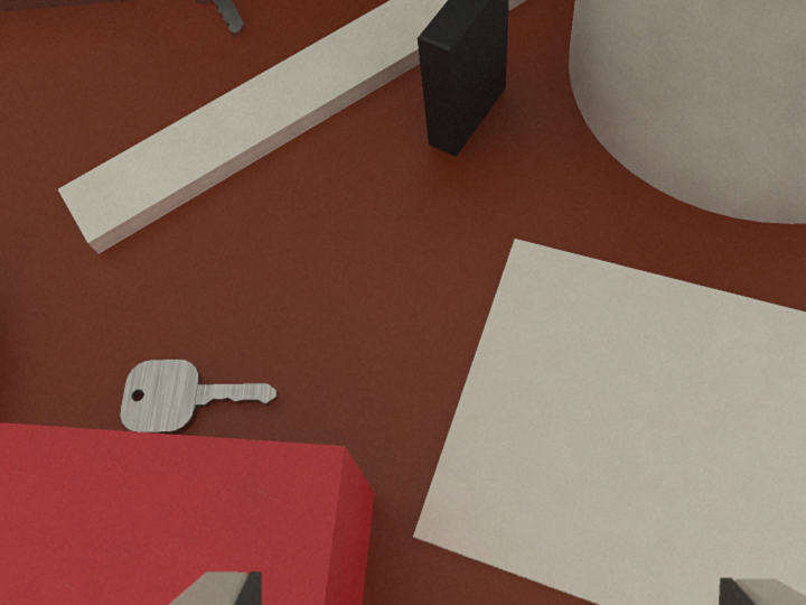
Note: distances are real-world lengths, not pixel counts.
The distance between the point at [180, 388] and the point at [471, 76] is 133 millimeters.
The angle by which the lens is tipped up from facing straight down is 27°.
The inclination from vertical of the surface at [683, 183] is 1°.
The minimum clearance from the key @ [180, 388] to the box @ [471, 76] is 101 millimeters.
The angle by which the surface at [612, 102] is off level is 89°.
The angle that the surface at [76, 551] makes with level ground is 0°.
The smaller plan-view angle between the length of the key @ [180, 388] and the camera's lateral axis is 1°.
